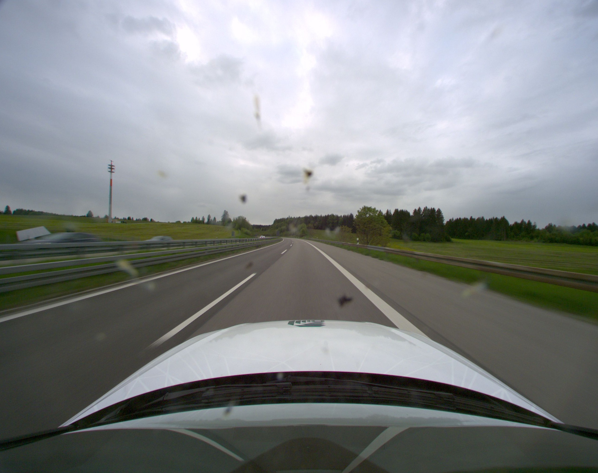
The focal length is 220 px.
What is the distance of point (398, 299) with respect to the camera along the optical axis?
5.15 metres

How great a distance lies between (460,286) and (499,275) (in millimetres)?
1519

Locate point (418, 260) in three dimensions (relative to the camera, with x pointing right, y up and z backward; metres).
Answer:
(5.51, -1.20, -10.70)

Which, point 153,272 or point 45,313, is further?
point 153,272

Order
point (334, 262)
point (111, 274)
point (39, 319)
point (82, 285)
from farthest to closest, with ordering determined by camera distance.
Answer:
1. point (334, 262)
2. point (111, 274)
3. point (82, 285)
4. point (39, 319)

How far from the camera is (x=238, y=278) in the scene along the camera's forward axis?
27.2 feet

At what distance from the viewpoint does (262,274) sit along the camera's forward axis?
9053mm

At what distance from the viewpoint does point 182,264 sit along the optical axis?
12.0 meters

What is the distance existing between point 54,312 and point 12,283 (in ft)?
5.64

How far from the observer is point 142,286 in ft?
24.0

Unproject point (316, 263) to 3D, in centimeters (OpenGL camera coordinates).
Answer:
(74, -154, -1254)

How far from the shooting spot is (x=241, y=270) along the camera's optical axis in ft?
34.5

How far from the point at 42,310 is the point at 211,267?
683 centimetres

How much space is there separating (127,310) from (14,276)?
3022mm

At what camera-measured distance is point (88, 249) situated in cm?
1001

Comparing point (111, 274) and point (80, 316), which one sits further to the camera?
point (111, 274)

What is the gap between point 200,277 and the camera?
8774mm

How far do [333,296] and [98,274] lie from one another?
801 cm

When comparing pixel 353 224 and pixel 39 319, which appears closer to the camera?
pixel 39 319

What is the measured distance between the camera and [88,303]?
210 inches

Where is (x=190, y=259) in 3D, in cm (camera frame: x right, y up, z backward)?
(-653, -139, -1301)

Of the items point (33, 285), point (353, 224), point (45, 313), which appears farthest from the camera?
point (353, 224)

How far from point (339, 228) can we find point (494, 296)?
2409 inches
